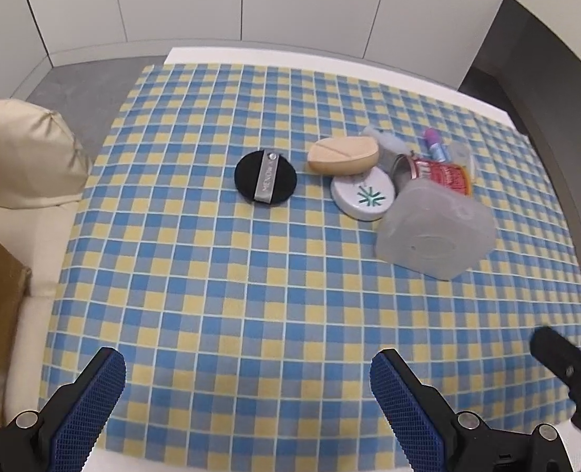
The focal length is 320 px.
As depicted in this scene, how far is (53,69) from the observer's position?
1039mm

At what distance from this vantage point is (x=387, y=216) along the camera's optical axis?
0.767 feet

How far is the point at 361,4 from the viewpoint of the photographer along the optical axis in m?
0.899

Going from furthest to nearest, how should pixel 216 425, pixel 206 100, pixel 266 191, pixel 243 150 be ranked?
pixel 206 100 > pixel 243 150 > pixel 266 191 > pixel 216 425

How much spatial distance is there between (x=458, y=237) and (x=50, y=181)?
37.7 centimetres

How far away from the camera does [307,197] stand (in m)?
0.277

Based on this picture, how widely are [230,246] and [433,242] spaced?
15.3 cm

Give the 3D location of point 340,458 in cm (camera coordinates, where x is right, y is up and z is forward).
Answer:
(4.0, -14.9, 18.1)

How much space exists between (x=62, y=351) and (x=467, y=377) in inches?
12.54

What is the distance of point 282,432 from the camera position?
185 millimetres

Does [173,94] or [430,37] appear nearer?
[173,94]

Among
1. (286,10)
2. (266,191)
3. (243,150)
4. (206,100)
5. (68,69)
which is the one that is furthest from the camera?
(68,69)

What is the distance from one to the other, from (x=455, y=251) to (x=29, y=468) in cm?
25.9

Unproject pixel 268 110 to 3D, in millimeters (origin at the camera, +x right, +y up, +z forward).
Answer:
(-20, 133, 325)

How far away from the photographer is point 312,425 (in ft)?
0.624

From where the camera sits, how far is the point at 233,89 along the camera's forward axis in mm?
338

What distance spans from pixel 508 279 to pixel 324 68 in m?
0.329

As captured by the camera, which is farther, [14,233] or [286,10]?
[286,10]

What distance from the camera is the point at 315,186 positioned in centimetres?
28.3

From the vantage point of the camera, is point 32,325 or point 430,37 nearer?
point 32,325

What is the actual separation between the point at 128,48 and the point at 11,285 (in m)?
1.233

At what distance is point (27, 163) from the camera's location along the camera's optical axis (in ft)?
0.789

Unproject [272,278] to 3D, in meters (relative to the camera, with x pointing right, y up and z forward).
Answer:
(-0.013, -0.031, 0.237)
